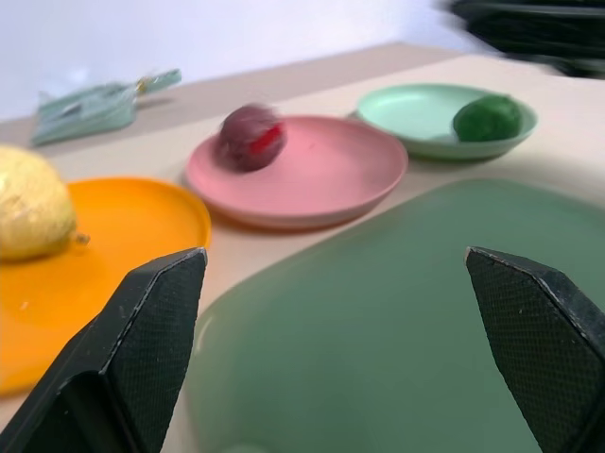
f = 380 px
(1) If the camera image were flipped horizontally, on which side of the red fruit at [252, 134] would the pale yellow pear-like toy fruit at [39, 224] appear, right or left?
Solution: Right
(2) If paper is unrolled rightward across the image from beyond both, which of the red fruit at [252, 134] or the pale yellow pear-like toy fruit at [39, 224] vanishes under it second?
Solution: The red fruit
